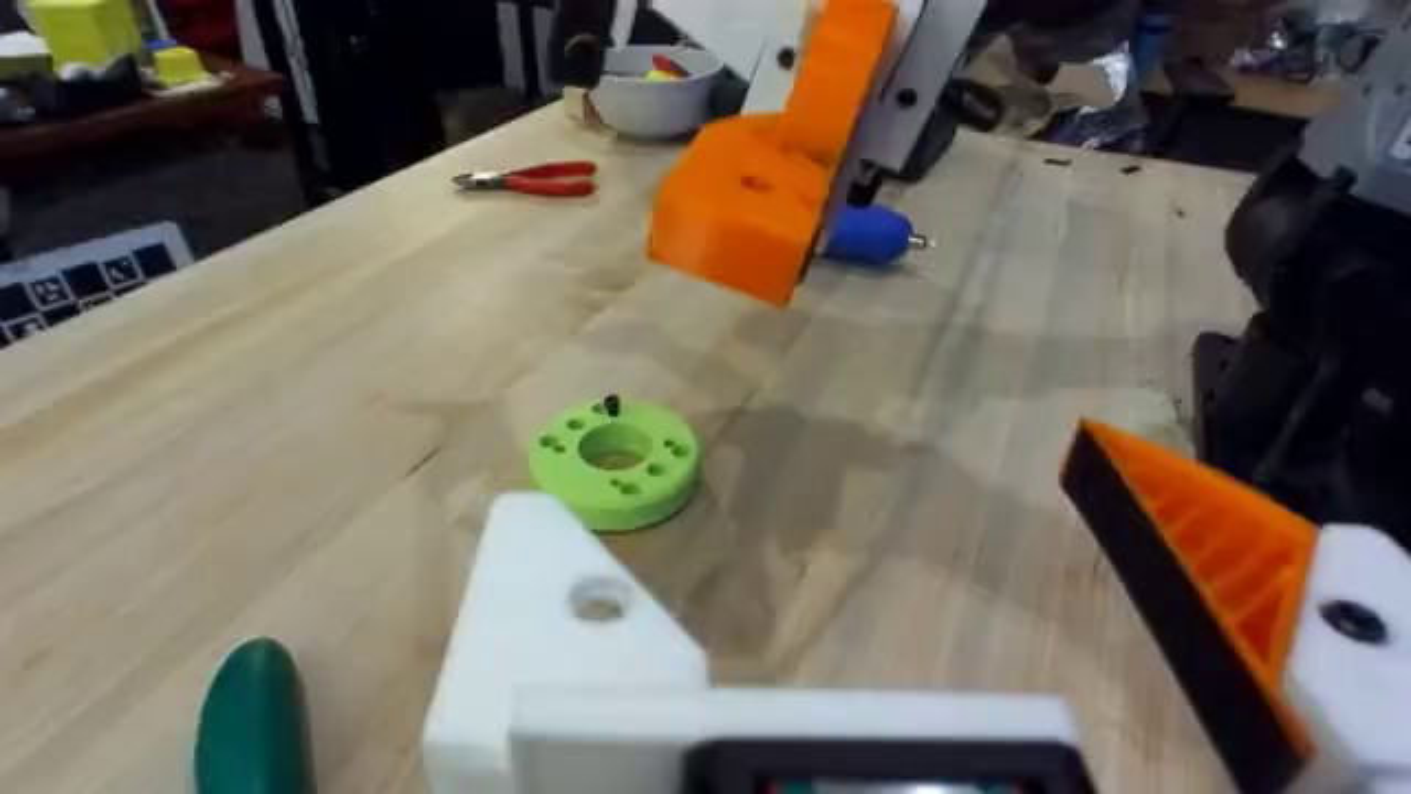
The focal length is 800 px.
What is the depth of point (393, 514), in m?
0.403
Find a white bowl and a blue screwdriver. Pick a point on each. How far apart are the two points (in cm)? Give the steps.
White bowl: pixel (653, 89), depth ≈ 80.2 cm
Blue screwdriver: pixel (869, 234), depth ≈ 61.1 cm
Gap across the image ≈ 25.5 cm
Depth gap = 80.2 - 61.1 = 19.1 cm
Distance = √(gap across the image² + depth gap²) = √(25.5² + 19.1²) = 31.9 cm
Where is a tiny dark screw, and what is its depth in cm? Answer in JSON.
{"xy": [611, 406], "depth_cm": 43.7}
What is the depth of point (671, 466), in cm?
40.5
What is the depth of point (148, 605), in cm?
35.7
